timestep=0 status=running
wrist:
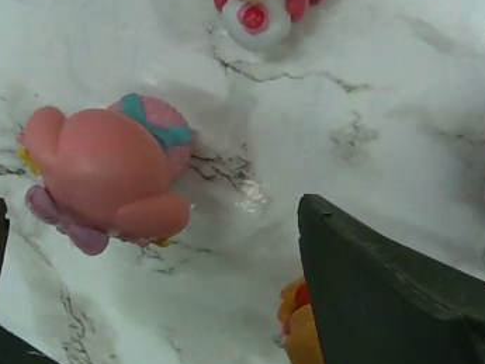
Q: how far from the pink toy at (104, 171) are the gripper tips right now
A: 0.022 m.
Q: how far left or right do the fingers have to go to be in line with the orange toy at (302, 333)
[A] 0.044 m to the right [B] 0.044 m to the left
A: [A]
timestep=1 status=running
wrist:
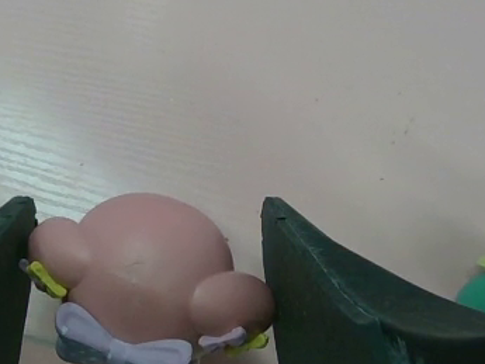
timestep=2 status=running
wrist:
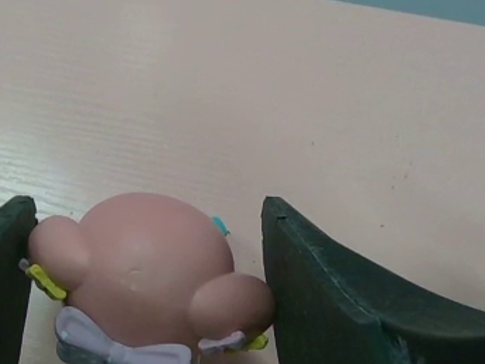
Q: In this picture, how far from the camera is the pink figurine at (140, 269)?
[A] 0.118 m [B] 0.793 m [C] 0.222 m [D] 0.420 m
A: [A]
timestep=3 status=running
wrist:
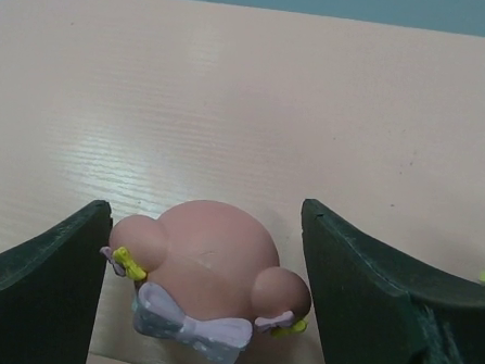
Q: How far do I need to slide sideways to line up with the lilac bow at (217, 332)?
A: 0.005 m to the right.
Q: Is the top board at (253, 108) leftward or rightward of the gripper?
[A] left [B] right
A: [B]
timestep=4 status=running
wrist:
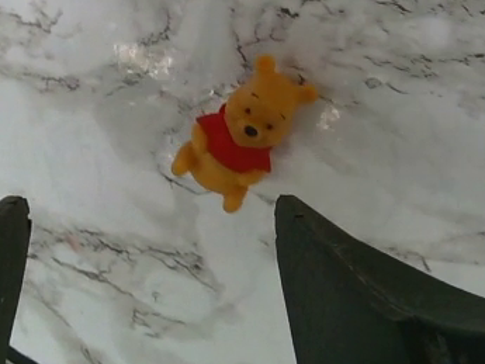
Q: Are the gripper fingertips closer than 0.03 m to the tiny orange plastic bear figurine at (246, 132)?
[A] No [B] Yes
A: [A]
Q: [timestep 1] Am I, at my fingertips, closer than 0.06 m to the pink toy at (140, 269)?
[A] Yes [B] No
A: [A]
